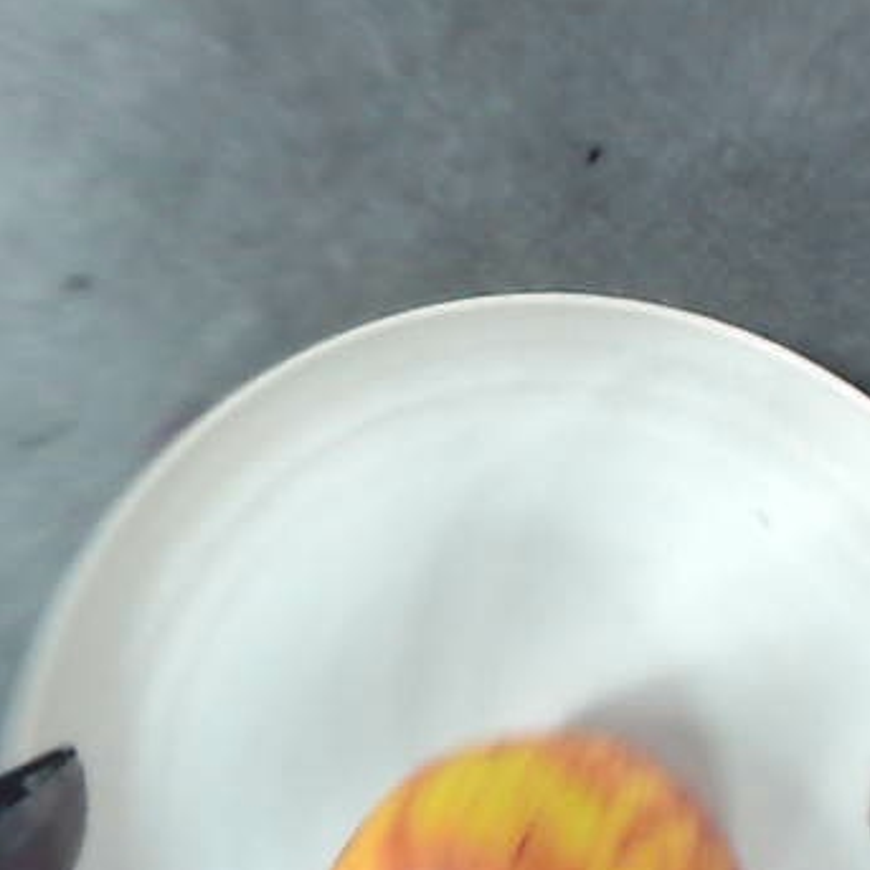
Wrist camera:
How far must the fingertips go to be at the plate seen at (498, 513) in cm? 10.4cm
